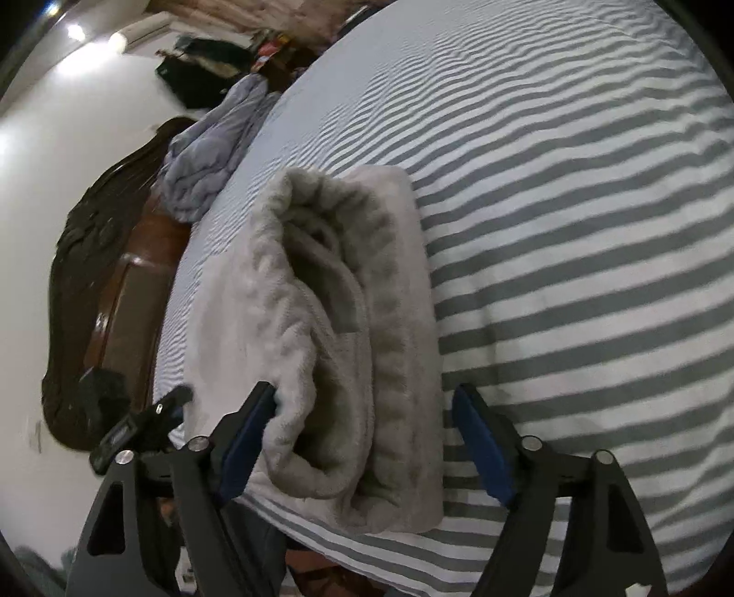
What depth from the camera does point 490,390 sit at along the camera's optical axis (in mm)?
94

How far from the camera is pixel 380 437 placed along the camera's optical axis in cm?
10.2

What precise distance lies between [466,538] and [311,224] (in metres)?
0.156

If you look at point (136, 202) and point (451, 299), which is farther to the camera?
point (136, 202)

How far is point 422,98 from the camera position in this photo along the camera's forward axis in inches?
7.31

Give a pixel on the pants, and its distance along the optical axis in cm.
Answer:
(339, 321), 12.2 cm

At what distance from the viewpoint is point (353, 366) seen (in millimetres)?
110

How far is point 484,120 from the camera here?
13.2 centimetres

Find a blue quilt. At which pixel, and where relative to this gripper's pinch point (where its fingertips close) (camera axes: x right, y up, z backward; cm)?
(206, 155), offset (-61.7, 64.7, -71.5)

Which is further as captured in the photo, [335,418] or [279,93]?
[279,93]

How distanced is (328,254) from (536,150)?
117 millimetres

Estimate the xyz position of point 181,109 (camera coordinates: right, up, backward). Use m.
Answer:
(-1.438, 1.591, -1.418)

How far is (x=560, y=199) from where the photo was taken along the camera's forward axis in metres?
0.090

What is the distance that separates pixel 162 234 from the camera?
1.184m

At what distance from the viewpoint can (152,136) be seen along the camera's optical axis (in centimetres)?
124.4

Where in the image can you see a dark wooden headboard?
(109, 256)

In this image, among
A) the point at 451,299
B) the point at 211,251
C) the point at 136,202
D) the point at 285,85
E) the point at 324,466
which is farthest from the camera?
the point at 285,85

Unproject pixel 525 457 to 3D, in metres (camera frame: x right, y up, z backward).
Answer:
(0.044, -0.039, -0.060)

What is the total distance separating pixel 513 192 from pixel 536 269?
0.040 m

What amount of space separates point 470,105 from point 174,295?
4.181ft

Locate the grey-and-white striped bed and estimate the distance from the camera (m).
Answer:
(573, 275), 0.082 m
